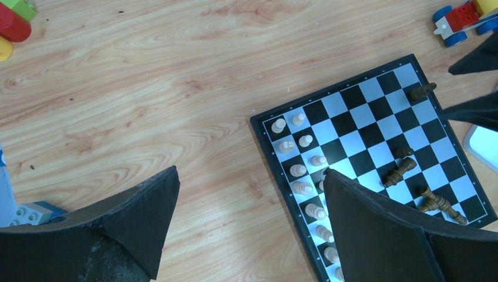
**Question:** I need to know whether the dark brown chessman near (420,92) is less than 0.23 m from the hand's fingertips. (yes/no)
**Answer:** no

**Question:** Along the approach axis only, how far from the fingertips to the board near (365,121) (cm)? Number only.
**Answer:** 18.5

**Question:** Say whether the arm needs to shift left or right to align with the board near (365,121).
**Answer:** right

